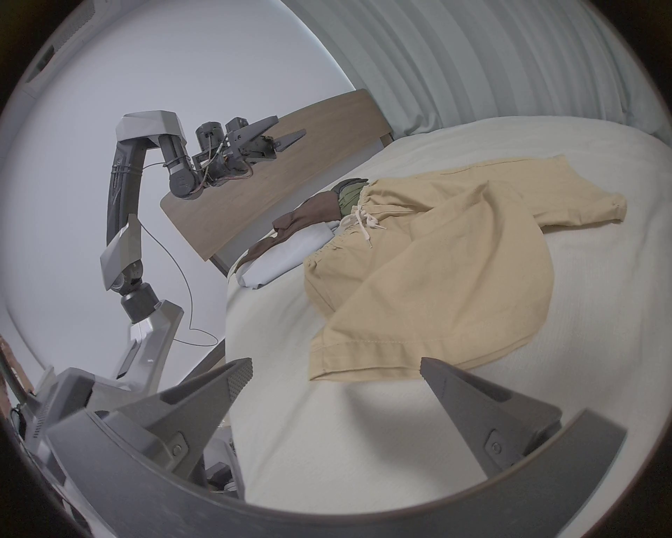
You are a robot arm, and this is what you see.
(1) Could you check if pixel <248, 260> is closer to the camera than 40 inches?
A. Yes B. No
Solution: A
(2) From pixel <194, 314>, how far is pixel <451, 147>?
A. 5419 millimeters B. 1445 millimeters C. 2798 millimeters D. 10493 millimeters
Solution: B
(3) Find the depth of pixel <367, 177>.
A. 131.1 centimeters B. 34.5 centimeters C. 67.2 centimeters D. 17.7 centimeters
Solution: C
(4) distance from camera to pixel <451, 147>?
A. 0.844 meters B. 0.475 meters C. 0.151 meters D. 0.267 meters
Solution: B
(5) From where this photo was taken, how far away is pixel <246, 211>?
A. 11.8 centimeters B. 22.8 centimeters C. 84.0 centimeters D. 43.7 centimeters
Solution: C
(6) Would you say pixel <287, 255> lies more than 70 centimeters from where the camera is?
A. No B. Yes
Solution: A
